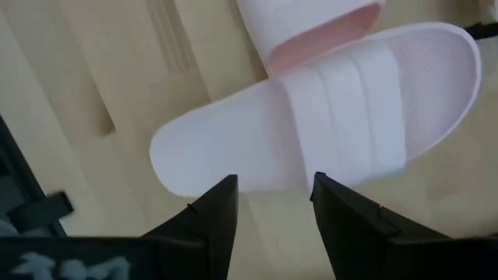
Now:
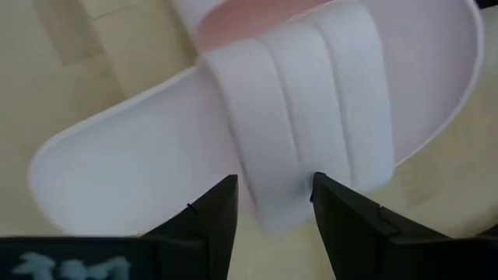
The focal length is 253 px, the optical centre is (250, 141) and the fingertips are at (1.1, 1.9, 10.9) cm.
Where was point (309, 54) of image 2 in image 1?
[346, 77]
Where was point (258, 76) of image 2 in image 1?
[312, 92]
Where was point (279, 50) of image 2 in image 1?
[327, 74]
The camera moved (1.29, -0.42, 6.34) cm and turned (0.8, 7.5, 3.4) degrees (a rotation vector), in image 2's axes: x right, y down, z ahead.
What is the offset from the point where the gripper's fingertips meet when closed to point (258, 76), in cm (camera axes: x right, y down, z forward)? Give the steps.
In image 1: (312, 92)
Lens distortion: small
Corrected for the turn = (312, 92) rotated by (-0.8, -7.5, -3.4) degrees = (275, 94)
Disparity in y = 94 - 76 = 18 px
Pixels from centre = 94 - 141 = -47 px
Depth = (focal length * move down - pixels from centre * move ahead) / disparity = (253 * (-0.42) - (-47) * 6.34) / 18 = (-106.26 - (-297.98)) / 18 = 191.72 / 18 = 10.7 cm
Right of the camera = (x - centre x) * depth / focal length = (258 - 250) * 10.7 / 253 = 0.3 cm
Down from the camera = (y - centre y) * depth / focal length = (76 - 141) * 10.7 / 253 = -2.7 cm
From the fingertips = (right, down, depth) - fingertips = (0.3, -2.7, 10.7) - (1.1, 1.9, 10.9) = (-0.8, -4.6, -0.2) cm
Would the fingertips close on that exact spot? no
